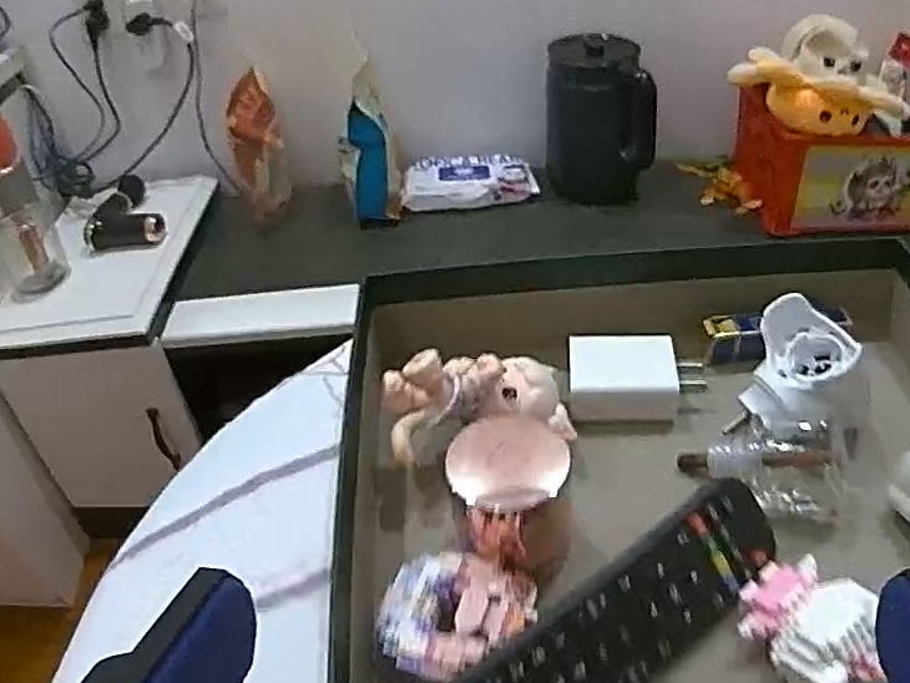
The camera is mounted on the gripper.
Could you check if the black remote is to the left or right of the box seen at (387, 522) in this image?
right
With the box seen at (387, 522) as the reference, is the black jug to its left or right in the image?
right
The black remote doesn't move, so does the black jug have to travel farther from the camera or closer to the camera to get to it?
closer
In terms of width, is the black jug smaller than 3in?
no
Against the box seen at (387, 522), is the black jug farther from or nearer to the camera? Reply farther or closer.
farther
